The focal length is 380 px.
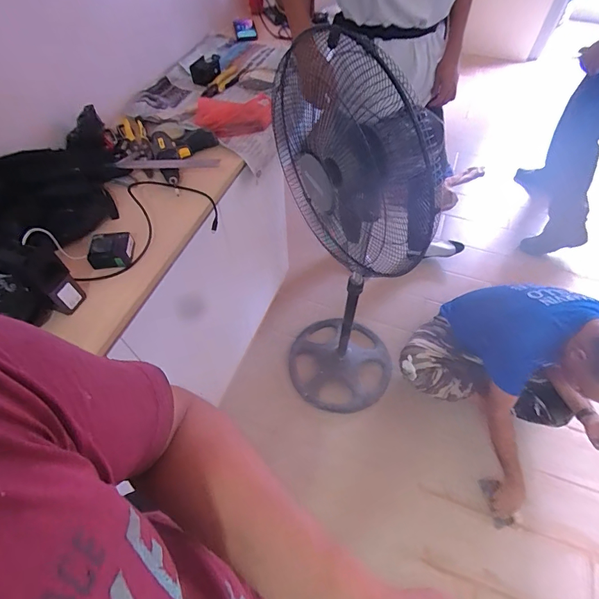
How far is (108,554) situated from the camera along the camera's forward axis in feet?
0.626

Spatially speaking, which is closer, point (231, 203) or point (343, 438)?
point (231, 203)

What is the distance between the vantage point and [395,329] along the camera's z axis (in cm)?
183.5

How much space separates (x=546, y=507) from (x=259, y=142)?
1574 millimetres

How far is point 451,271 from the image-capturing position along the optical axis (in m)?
1.850

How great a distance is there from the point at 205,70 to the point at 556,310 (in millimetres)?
1333

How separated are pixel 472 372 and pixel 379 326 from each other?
517 mm

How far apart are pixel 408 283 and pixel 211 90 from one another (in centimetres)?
120.6

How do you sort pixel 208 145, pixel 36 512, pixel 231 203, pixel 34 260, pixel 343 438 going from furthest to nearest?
pixel 343 438 > pixel 231 203 > pixel 208 145 > pixel 34 260 > pixel 36 512

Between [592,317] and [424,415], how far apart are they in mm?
624

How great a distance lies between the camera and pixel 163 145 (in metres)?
0.985

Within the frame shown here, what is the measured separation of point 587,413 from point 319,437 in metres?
0.894

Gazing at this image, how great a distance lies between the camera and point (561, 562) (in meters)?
1.180

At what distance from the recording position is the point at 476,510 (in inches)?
50.61

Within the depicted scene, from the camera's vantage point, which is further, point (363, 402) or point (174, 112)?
point (363, 402)

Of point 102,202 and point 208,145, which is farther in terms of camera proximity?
point 208,145

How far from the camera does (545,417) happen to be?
4.287 ft

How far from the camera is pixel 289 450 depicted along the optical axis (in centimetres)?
142.1

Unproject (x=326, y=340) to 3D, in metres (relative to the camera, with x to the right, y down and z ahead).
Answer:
(0.116, 0.180, 1.639)

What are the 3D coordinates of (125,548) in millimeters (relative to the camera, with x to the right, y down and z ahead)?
(-94, 135, 203)

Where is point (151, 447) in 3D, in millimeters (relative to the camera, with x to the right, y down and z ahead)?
(-113, 113, 287)

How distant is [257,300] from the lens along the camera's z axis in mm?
1591

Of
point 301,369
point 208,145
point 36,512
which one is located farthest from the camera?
point 301,369
